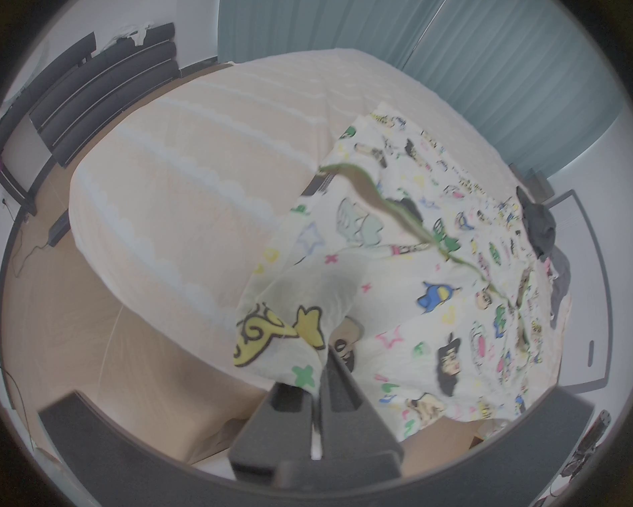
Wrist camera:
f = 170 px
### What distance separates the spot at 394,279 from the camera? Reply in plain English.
About 12.9 cm.

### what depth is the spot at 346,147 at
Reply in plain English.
I'd say 18.2 cm.

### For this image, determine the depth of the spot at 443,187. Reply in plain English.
It's about 22.5 cm away.

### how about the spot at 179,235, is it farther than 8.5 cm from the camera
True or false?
true

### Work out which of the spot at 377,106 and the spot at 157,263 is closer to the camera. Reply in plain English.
The spot at 157,263 is nearer.

